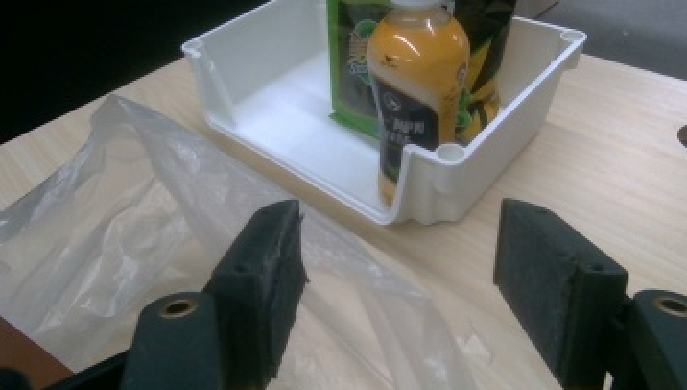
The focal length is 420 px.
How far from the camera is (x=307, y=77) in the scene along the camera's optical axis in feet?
1.57

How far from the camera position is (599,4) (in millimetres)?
1913

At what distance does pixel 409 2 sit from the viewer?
0.705 feet

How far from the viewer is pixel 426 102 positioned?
240 millimetres

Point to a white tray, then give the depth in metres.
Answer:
(263, 95), 0.460 metres

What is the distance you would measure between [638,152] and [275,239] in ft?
1.17

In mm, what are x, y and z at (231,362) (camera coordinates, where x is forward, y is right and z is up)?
(72, -19, -29)

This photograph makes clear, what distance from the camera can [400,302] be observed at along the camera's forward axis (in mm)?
264

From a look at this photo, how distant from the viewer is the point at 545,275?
0.252ft

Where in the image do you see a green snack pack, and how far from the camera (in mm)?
(352, 48), 351 mm

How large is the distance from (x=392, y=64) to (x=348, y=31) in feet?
0.44

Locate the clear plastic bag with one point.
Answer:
[148,231]

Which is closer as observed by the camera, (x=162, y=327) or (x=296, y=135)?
(x=162, y=327)

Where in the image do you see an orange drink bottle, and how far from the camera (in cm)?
(417, 77), 22.8 cm

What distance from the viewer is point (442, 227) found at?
11.93 inches

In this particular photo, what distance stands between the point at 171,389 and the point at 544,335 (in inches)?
2.56

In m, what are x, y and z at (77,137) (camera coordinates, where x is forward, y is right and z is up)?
(0.455, -0.282, 0.061)

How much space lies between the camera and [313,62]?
49.8 cm

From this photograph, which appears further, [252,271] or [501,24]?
[501,24]

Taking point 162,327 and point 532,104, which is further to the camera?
point 532,104

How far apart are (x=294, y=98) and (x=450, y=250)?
0.25m
